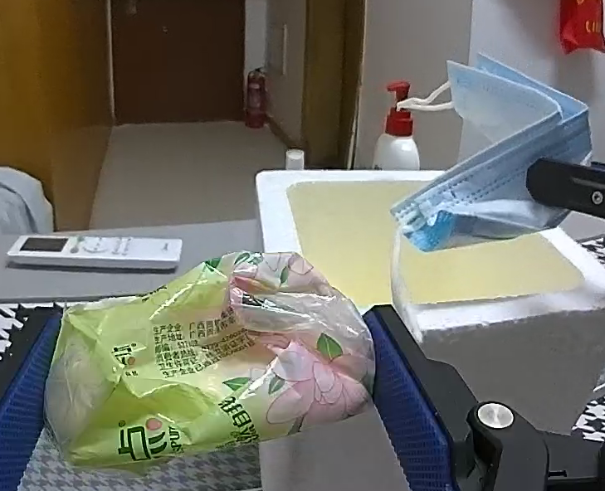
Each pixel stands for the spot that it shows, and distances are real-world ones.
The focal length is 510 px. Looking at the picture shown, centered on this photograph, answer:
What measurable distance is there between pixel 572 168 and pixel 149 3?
3859 millimetres

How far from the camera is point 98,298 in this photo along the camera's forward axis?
468 mm

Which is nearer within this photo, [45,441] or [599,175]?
[599,175]

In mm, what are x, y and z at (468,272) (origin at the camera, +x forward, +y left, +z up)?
(353, -119, -21)

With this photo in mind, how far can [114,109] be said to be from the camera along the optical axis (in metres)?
3.685

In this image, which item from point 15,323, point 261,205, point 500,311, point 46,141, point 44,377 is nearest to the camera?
point 44,377

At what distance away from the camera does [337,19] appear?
8.890 feet

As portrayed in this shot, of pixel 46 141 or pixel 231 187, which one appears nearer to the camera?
pixel 46 141

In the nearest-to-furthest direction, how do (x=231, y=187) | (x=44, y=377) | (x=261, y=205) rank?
(x=44, y=377)
(x=261, y=205)
(x=231, y=187)

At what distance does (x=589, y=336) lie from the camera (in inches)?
8.31

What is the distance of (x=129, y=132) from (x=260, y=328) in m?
3.808

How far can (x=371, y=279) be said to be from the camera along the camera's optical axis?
0.366m

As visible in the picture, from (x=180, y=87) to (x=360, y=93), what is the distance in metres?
2.005

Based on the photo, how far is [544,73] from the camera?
1557mm

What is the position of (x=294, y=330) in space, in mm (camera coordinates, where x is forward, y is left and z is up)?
(109, 1, -18)

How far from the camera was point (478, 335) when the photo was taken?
19.7cm

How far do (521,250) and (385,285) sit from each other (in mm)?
110

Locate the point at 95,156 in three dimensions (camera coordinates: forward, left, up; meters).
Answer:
(2.525, 1.096, 0.463)

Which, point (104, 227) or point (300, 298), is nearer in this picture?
point (300, 298)

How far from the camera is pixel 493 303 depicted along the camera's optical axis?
0.676 ft

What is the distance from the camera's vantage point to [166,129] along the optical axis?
369.8cm

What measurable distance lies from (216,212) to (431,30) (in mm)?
1350

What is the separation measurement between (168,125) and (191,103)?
260 mm
